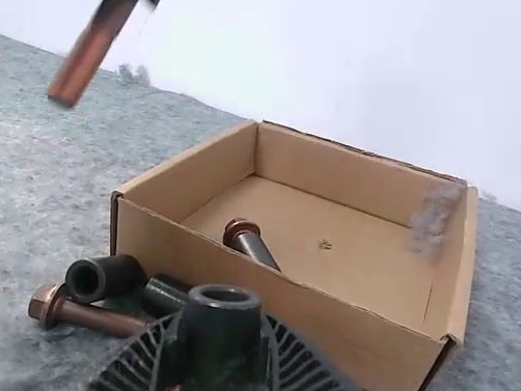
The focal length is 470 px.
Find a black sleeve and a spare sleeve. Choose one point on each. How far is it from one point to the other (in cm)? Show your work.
Black sleeve: pixel (219, 379), depth ≈ 11.1 cm
Spare sleeve: pixel (101, 278), depth ≈ 18.8 cm
Gap in the image plane ≈ 5.5 cm
Depth gap = 18.8 - 11.1 = 7.7 cm
Straight-line distance = √(gap in the image plane² + depth gap²) = √(5.5² + 7.7²) = 9.5 cm
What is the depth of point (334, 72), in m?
0.410
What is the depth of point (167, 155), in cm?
35.5
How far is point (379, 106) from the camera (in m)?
0.404
